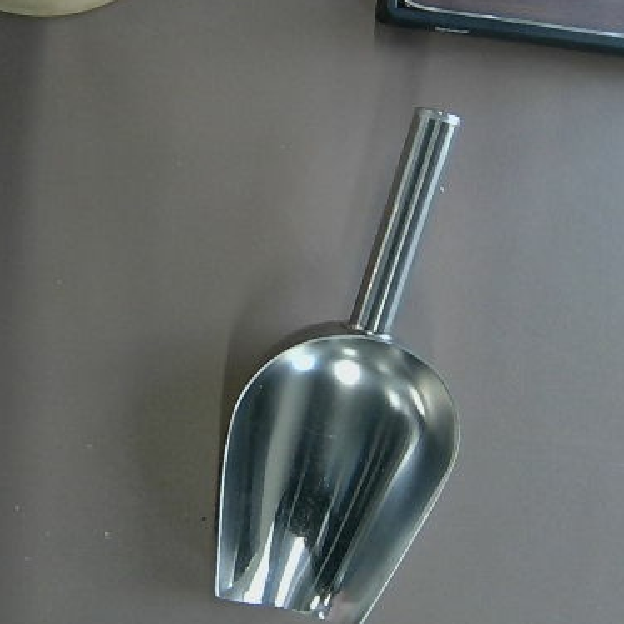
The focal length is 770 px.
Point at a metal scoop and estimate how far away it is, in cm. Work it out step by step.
Location: (341, 447)
Opposite edges: (298, 335), (457, 420)
Span in the image = √((457 − 298)² + (420 − 335)²) = 180 px
Actual span ≈ 7.6 cm
Depth = focal length × actual span / span in the image = 770 × 7.6 / 180 = 32.5 cm
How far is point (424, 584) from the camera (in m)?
0.372
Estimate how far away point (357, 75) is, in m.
0.358
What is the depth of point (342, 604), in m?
0.358
